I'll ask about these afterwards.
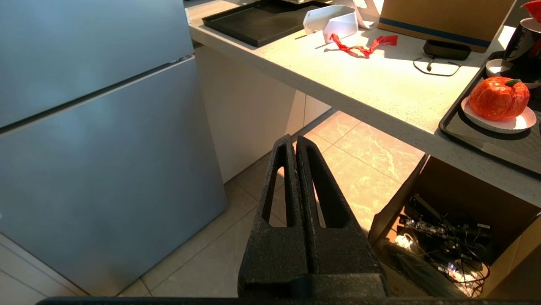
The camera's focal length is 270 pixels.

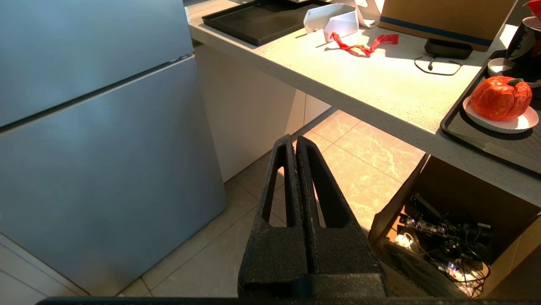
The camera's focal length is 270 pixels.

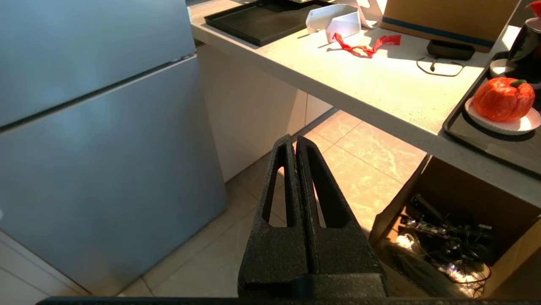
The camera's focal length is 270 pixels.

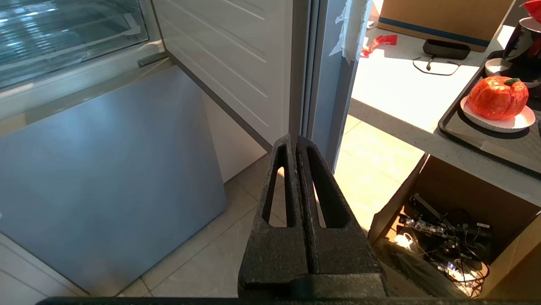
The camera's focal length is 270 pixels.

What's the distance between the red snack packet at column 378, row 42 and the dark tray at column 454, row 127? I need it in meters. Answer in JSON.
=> {"value_m": 0.326}
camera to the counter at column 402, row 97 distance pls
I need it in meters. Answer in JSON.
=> {"value_m": 0.532}
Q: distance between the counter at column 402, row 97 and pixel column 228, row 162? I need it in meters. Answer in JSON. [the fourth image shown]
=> {"value_m": 0.905}
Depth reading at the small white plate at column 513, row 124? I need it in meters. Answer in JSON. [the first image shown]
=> {"value_m": 0.449}
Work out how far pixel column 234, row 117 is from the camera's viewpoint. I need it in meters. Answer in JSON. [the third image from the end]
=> {"value_m": 1.173}
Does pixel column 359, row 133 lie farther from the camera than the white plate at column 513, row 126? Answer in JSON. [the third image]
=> {"value": true}
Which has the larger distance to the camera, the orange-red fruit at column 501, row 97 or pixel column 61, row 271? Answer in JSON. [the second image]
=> {"value": "pixel column 61, row 271"}
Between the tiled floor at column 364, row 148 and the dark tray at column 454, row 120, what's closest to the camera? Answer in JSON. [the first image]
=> {"value": "dark tray"}
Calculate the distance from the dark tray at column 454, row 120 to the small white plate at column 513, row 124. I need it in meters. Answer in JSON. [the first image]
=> {"value_m": 0.086}
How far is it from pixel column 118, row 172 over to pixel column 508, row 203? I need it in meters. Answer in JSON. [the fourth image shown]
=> {"value_m": 1.440}
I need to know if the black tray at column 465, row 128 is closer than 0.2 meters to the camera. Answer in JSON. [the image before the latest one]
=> {"value": false}
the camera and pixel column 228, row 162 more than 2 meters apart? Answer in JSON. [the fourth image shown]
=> {"value": false}
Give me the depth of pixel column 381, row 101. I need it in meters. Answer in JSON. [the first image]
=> {"value_m": 0.525}
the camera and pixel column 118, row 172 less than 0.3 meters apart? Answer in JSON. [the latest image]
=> {"value": false}
